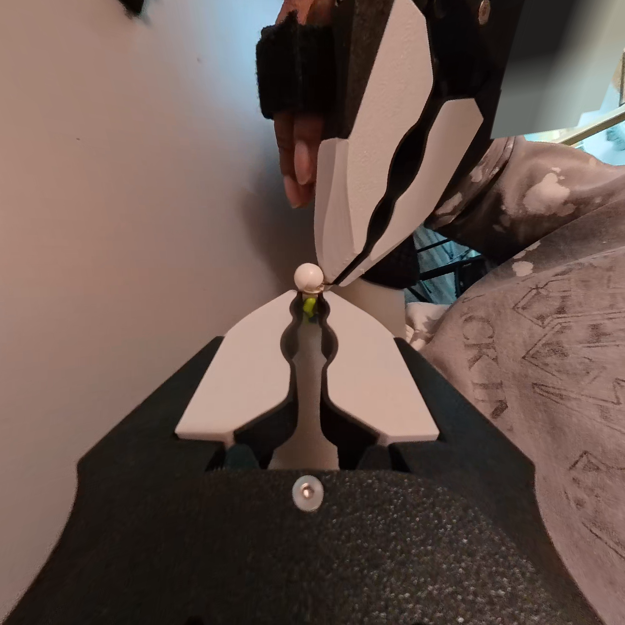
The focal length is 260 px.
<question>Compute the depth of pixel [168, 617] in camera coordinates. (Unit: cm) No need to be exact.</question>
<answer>About 4cm.</answer>
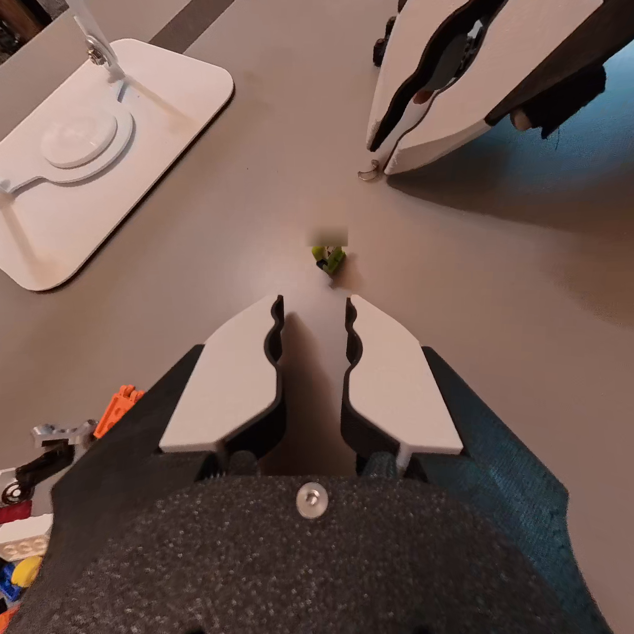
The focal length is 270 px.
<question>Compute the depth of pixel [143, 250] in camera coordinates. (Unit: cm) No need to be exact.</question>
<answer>About 18cm.</answer>
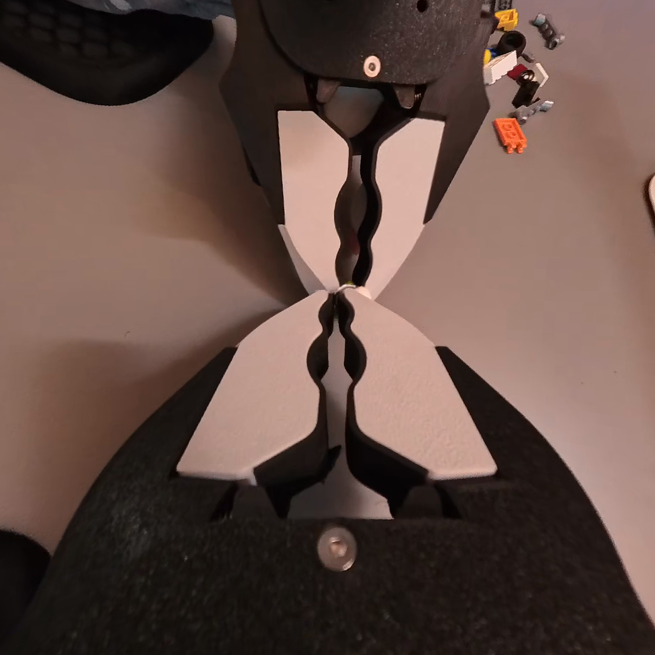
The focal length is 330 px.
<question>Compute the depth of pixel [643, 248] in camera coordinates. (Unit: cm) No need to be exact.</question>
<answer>About 21cm.</answer>
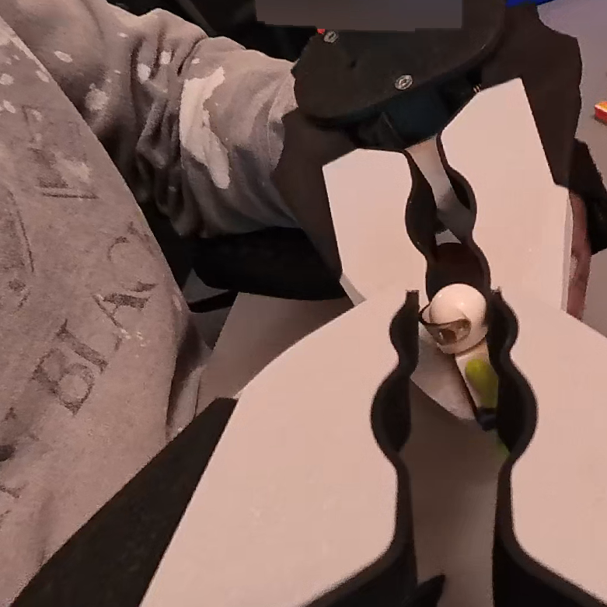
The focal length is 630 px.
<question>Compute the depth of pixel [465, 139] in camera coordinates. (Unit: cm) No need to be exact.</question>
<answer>About 17cm.</answer>
